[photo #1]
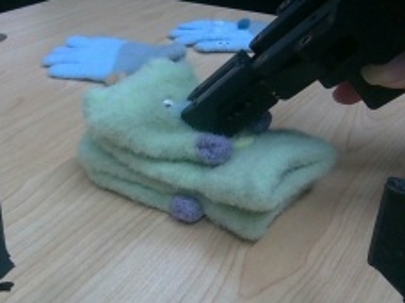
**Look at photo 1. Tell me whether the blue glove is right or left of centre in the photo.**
left

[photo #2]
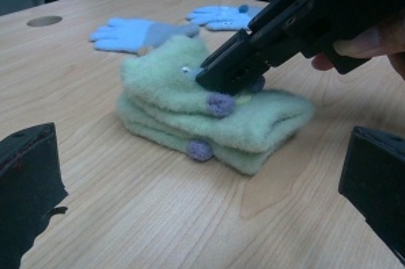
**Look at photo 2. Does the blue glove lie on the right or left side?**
left

